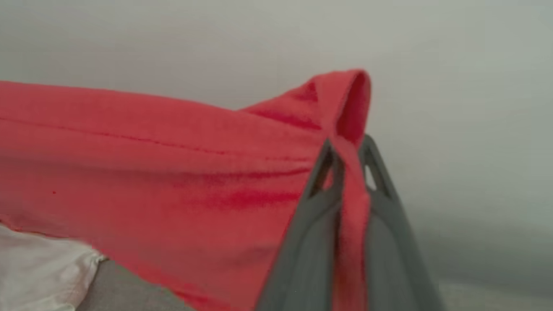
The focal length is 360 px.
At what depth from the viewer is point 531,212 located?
292 millimetres

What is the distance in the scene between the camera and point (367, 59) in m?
0.23

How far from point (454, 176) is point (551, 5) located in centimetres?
15.8

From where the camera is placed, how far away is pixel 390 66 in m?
0.23

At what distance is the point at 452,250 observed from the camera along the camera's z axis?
0.37 m

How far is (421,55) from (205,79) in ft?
0.55

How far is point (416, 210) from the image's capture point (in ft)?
1.10

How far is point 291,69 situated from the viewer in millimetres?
258

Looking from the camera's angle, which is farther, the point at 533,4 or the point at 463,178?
the point at 463,178

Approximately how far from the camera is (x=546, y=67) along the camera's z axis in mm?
195

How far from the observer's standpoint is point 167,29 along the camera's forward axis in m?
0.27

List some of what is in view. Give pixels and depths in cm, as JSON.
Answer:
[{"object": "plain pale wall", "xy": [534, 11], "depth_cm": 17.6}]

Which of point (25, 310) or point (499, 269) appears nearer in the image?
point (25, 310)

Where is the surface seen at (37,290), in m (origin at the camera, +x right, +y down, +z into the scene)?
(-0.172, 0.098, 0.297)

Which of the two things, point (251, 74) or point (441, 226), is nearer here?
point (251, 74)

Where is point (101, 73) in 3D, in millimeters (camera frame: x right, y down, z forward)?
(-146, -71, 322)

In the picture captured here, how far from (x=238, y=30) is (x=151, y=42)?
0.241 ft

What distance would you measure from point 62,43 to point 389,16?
0.865 feet
